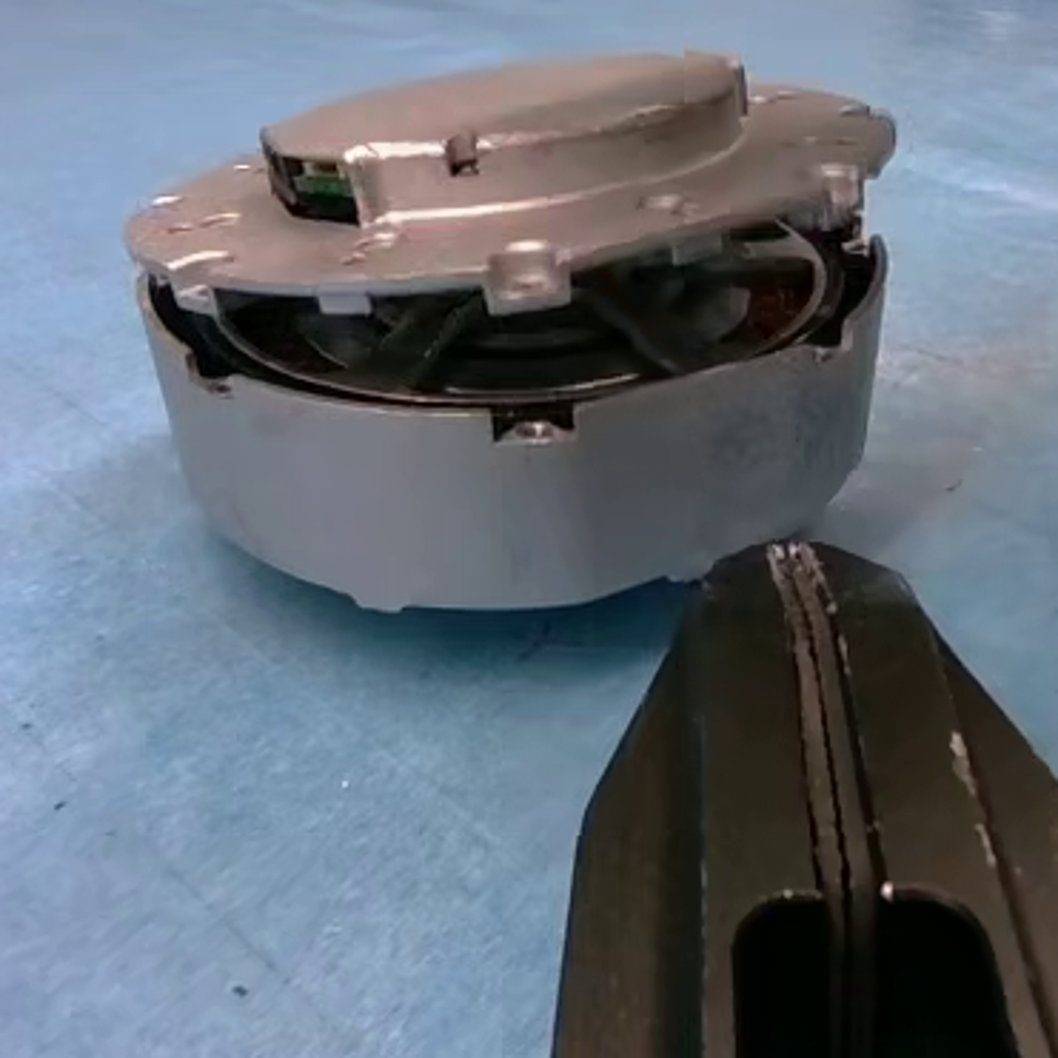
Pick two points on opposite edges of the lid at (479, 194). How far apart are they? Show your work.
Actual size ≈ 8.0 cm
Opposite edges: (133, 252), (889, 126)
Size in the image = sqrt((889 - 133)^2 + (252 - 126)^2) = 766 px
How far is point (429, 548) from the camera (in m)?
0.112
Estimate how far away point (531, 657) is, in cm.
12.3
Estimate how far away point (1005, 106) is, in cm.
31.1
